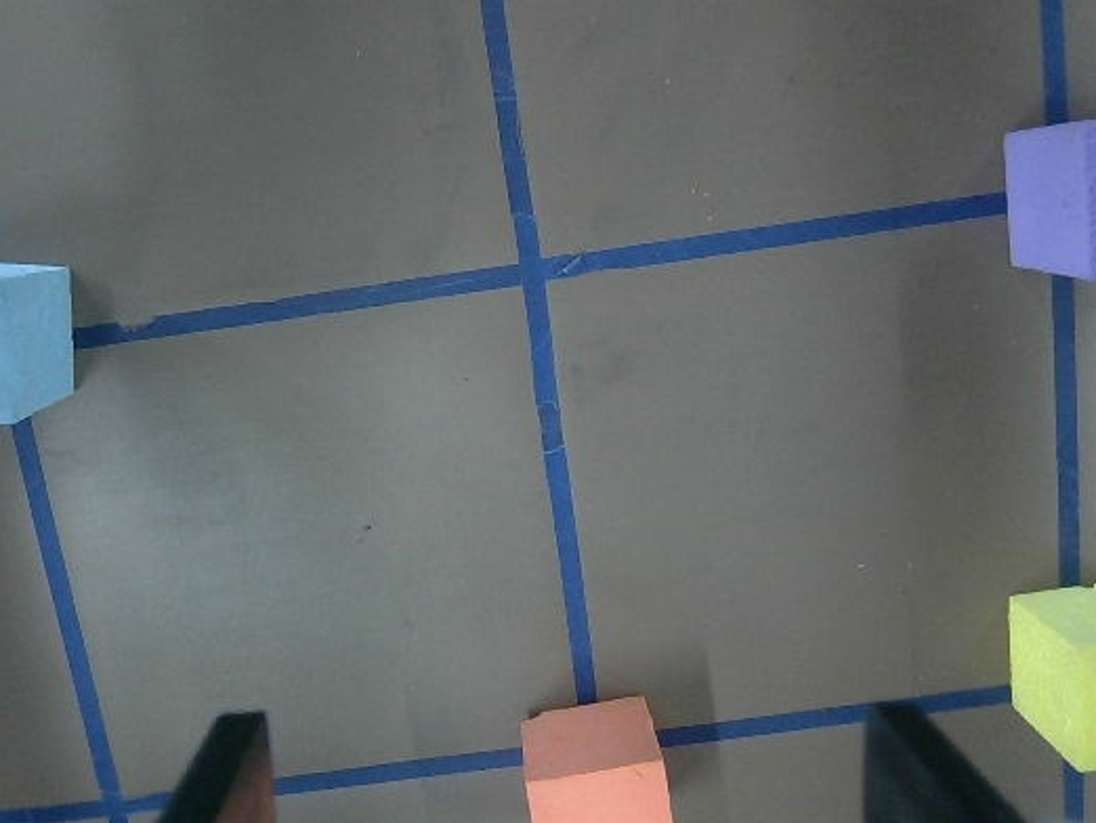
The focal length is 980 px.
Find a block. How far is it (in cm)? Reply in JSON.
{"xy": [599, 798], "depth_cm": 42.3}
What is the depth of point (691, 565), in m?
0.47
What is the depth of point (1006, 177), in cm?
43.0
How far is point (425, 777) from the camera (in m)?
0.49
